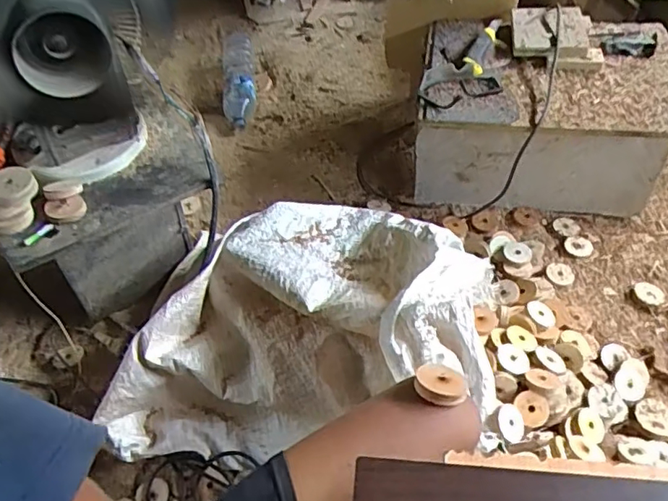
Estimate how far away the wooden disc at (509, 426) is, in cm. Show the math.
Opposite edges: (505, 403), (516, 443)
Actual size ≈ 5.9 cm
Apparent size = √((516 − 505)² + (443 − 403)²) = 41 px
Focal length ≈ 560 px
Depth = focal length × actual size / apparent size = 560 × 5.9 / 41 = 80.6 cm
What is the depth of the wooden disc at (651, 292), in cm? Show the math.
Opposite edges: (633, 285), (665, 302)
Actual size ≈ 6.6 cm
Apparent size = √((665 − 633)² + (302 − 285)²) = 36 px
Depth = focal length × actual size / apparent size = 560 × 6.6 / 36 = 102.7 cm
